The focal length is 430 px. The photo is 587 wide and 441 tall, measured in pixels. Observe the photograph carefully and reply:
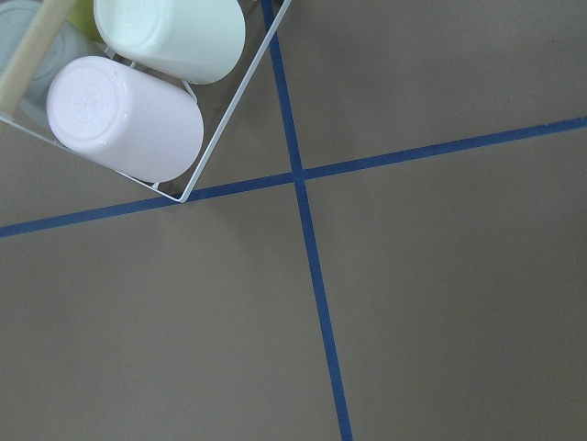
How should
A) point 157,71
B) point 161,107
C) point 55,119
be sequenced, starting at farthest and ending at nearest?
point 157,71 → point 161,107 → point 55,119

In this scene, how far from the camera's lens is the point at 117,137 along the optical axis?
248mm

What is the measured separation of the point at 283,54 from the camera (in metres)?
0.410

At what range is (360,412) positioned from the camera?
0.388m

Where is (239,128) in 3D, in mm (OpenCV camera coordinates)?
(-52, -91, 408)

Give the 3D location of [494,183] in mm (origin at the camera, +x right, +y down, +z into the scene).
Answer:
(185, -37, 394)

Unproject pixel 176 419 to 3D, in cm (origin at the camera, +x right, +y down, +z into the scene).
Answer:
(-10.9, 18.2, 39.5)

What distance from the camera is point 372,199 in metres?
0.398

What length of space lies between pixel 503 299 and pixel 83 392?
1.307 feet

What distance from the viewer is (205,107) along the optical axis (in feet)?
1.345

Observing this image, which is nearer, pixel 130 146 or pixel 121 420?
pixel 130 146

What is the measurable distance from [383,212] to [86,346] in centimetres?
30.7

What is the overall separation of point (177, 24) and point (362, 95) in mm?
199

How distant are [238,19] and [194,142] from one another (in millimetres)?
94

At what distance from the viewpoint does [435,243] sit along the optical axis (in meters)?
0.393

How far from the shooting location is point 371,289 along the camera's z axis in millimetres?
394

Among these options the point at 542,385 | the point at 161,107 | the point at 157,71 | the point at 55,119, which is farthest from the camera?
the point at 542,385

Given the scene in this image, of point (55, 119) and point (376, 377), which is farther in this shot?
point (376, 377)

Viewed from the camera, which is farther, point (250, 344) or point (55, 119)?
point (250, 344)

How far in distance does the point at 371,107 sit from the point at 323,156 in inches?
2.56

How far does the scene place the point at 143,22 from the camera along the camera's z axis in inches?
10.02

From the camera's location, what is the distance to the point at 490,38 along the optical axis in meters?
0.401

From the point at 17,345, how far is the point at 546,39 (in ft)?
1.898
